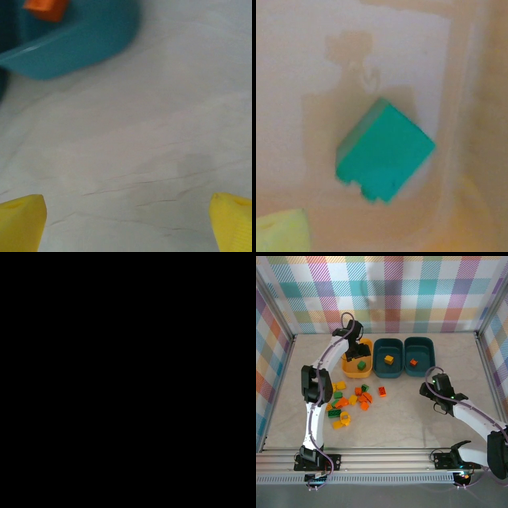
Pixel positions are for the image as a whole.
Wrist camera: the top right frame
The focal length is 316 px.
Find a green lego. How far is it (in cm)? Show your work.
Location: (384, 149)
Endpoints: (356, 182), (410, 119)
Apparent size = √((410 − 356)² + (182 − 119)²) = 83 px
Actual size ≈ 3.9 cm
Depth = focal length × actual size ÷ apparent size = 316 × 3.9 ÷ 83 = 14.8 cm
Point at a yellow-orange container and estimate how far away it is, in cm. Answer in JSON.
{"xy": [504, 153], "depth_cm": 15.5}
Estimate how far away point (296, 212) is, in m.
0.086
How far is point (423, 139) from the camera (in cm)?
15.1
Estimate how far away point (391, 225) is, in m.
0.190
